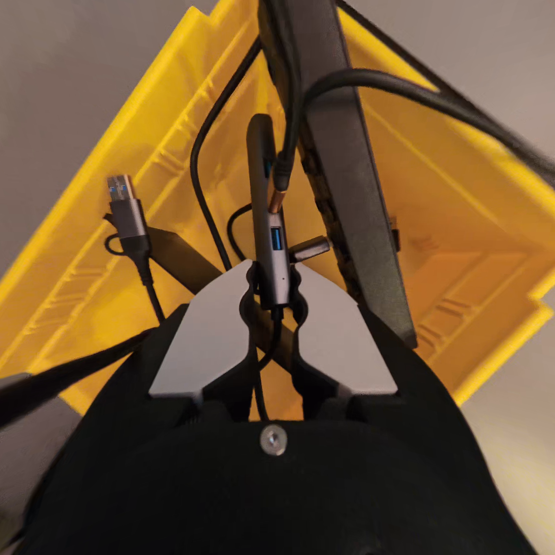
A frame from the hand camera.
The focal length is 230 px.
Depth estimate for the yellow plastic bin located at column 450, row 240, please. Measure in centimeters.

16.6 cm

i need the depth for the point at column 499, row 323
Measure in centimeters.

11.6 cm

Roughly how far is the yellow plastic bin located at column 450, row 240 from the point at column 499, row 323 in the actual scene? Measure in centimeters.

7.2 cm

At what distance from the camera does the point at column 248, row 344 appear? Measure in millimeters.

78 mm

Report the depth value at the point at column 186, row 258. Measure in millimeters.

171 mm

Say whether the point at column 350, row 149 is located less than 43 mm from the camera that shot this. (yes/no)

No

